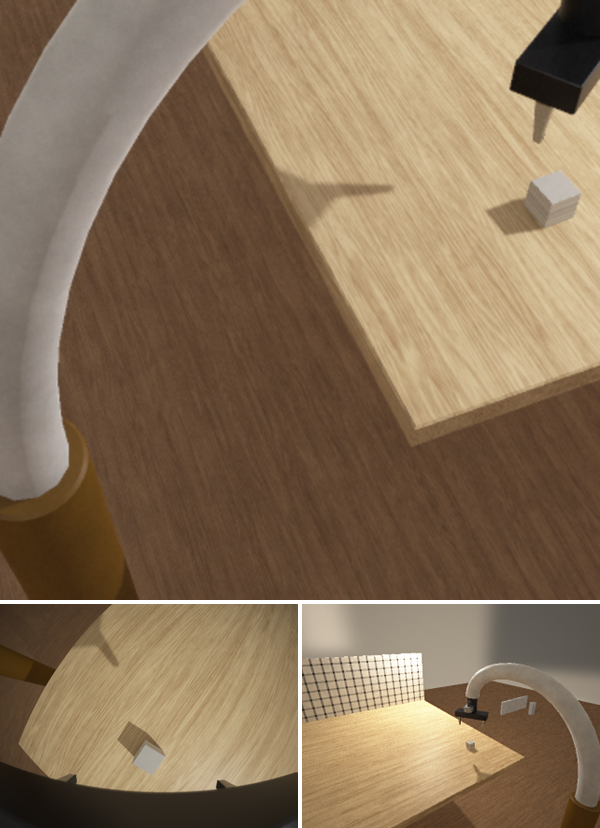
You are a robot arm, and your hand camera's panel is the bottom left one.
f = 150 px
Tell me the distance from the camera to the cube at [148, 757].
196 millimetres.
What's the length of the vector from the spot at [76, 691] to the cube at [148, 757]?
154 millimetres.
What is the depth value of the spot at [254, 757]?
231 millimetres.
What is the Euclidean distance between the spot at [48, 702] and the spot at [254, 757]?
395 millimetres.
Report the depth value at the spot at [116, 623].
222 millimetres.
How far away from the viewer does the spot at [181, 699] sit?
227 millimetres.
